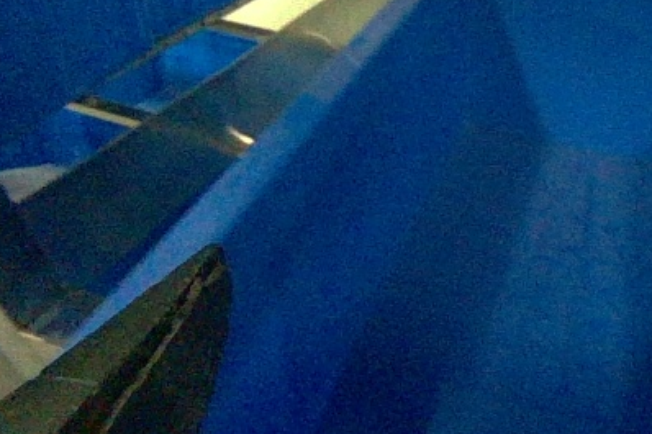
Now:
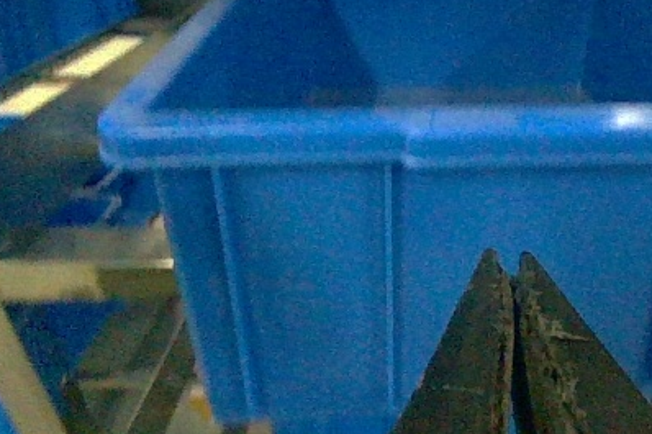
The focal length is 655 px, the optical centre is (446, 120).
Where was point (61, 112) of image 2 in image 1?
[165, 127]
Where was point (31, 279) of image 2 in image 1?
hidden
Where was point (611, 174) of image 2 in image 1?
out of view
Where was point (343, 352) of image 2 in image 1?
out of view
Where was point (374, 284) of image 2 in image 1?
out of view
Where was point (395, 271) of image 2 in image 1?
out of view
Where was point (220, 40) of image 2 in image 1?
[254, 222]
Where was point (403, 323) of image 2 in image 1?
out of view
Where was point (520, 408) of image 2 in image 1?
on the gripper
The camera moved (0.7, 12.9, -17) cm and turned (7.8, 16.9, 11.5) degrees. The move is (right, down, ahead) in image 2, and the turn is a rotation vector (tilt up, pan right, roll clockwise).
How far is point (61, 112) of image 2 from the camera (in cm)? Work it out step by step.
Match in image 1: (165, 127)
Lens distortion: small
Without the rotation = (165, 127) rotated by (-7.8, -16.9, -11.5) degrees = (-94, 319)
Parallax in y = 319 - 112 = 207 px
Pixels from centre = 319 - 120 = 199 px
Depth = (focal length * move down - pixels from centre * move ahead) / parallax = (655 * 12.9 - 199 * (-17)) / 207 = (8449.5 - (-3383)) / 207 = 11832.5 / 207 = 57.2 cm
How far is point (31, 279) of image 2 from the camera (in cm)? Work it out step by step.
Match in image 1: hidden, so can't triangulate
Depth ≈ 44.3 cm
